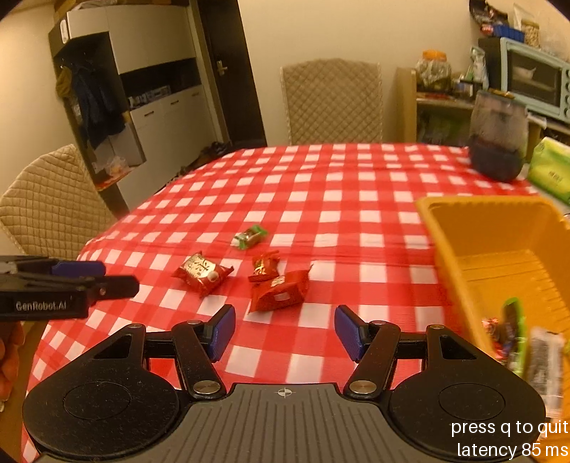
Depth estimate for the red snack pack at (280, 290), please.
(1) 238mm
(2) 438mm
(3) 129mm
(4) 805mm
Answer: 1
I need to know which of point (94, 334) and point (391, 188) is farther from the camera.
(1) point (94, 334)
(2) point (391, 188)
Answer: 2
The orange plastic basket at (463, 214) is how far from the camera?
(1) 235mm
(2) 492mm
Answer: 1
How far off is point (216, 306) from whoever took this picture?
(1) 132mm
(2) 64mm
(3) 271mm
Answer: 3
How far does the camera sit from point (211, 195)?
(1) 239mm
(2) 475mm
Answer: 2
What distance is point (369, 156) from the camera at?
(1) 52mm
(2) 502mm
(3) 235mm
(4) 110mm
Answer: 2
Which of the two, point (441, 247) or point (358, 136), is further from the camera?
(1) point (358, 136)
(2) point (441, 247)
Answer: 1
